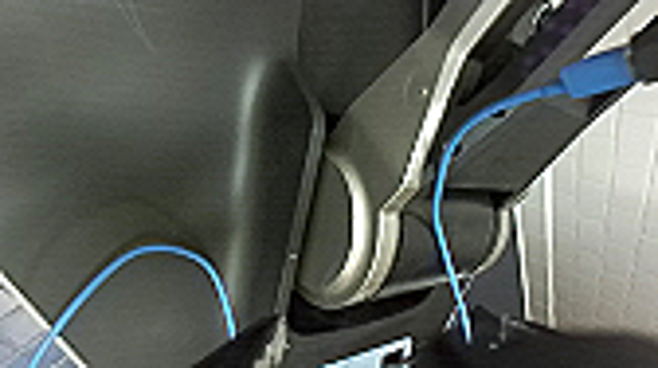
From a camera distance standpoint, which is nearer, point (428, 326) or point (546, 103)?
point (546, 103)

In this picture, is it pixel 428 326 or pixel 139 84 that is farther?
pixel 428 326

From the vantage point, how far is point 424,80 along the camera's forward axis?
0.205 m

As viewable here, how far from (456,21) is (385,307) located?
262 mm

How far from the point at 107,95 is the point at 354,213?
15.8 cm

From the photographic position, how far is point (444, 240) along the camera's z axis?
0.247 meters

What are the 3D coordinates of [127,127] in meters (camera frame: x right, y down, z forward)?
(-0.116, -0.039, 0.206)

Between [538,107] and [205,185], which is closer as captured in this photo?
[538,107]

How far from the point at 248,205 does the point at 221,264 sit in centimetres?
4.6

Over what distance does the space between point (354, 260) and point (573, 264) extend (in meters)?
1.366

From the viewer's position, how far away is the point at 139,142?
8.30 inches

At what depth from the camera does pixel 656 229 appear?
96.0 cm

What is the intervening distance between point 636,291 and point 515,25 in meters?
1.375

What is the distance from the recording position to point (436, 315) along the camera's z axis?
443 mm

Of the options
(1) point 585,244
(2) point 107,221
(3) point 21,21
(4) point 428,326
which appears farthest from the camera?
(1) point 585,244

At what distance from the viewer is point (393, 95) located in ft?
0.706

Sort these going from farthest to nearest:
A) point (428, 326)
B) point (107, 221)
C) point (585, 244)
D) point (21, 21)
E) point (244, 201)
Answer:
point (585, 244) > point (428, 326) > point (244, 201) > point (107, 221) > point (21, 21)

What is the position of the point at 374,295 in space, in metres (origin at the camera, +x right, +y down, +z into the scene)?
(0.034, 0.070, 0.241)

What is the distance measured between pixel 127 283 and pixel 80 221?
0.046 metres

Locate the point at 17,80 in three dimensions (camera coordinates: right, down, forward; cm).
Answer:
(-15.3, -5.7, 17.4)

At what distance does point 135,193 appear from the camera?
0.213 m

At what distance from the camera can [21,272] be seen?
0.602ft

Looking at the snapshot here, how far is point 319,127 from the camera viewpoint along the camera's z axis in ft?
0.769
